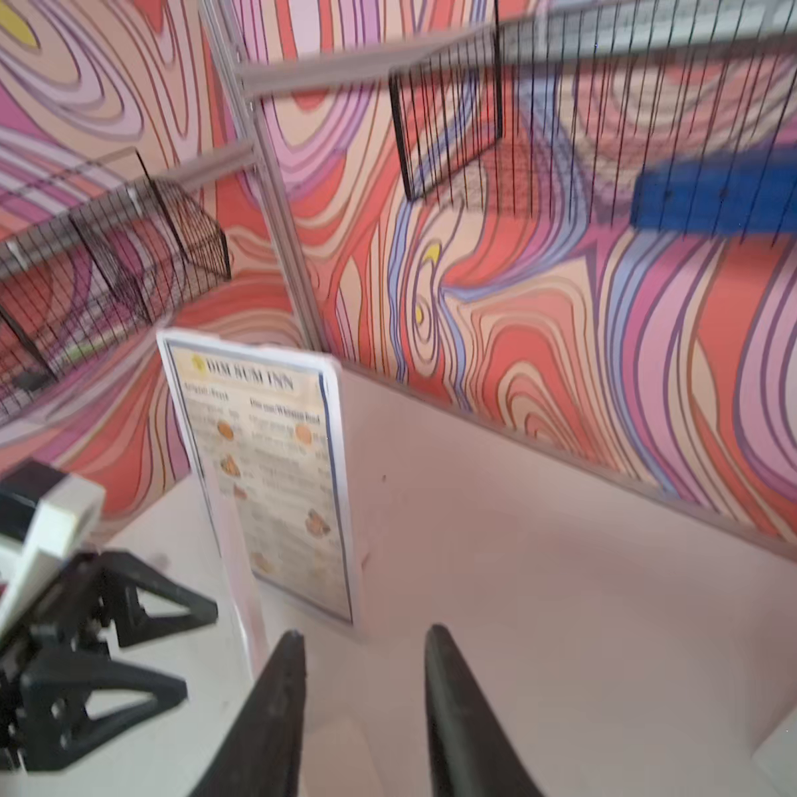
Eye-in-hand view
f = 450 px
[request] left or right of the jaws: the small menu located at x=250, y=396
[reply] From what I can see, left.
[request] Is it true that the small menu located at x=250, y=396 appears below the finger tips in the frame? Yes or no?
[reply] No.
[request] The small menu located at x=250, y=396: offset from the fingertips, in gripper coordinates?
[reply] Move 4.6 inches to the left, 4.0 inches down and 12.6 inches forward.
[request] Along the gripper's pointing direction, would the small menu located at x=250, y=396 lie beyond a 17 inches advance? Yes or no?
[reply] No
